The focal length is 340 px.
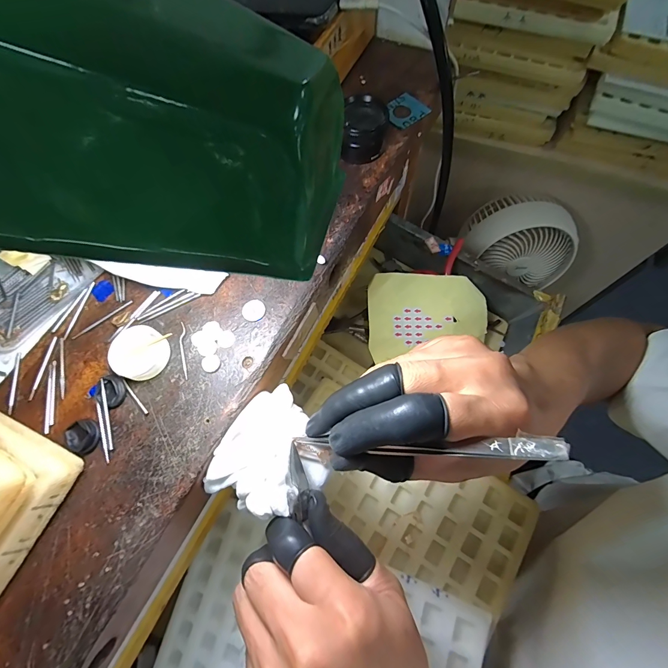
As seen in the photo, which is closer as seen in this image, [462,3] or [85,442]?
[85,442]

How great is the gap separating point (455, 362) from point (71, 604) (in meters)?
0.22

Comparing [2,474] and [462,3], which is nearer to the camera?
[2,474]

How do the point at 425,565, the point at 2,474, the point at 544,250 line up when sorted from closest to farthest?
the point at 2,474 → the point at 425,565 → the point at 544,250

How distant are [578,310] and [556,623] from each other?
972 mm

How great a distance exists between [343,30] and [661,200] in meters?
0.63

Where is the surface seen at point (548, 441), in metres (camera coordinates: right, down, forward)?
(0.085, 0.043, 0.134)

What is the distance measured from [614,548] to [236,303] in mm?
312

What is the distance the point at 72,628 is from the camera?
0.542 feet

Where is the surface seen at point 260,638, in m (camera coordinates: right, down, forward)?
(-0.036, 0.150, 0.167)

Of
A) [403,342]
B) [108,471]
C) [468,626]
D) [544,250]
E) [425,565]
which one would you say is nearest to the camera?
[108,471]

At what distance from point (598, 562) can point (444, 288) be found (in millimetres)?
302

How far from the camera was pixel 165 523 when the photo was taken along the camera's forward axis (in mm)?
181

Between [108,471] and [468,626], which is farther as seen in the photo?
[468,626]

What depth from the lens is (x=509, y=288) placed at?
0.45 m

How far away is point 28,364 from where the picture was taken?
0.22 m

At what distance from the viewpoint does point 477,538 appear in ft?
1.08

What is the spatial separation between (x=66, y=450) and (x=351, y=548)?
17.0cm

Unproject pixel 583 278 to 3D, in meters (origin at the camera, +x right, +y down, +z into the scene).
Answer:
(0.642, -0.143, 0.874)

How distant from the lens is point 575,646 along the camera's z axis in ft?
0.77

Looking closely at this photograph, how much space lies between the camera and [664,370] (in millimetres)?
279

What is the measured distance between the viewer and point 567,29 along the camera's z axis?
0.45m

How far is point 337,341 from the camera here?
0.45 meters
